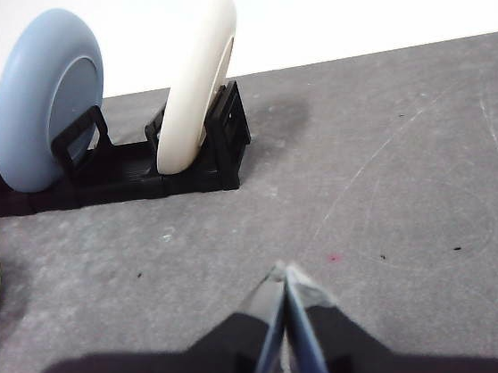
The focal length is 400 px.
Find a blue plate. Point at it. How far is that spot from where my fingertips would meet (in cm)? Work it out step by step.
Where the fingertips would meet: at (286, 275), depth ≈ 13.4 cm
Blue plate: at (52, 78), depth ≈ 37.9 cm
Ahead = object depth − fingertip depth = 37.9 − 13.4 = 24.5 cm
Right of the fingertips ≈ -21.9 cm
Down from the fingertips ≈ -13.8 cm
Straight-line distance = √(ahead² + right² + down²) = √(24.5² + (-21.9)² + (-13.8)²) = 35.6 cm
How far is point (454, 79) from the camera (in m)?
0.557
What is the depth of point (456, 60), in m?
0.620
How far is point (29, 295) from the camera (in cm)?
34.0
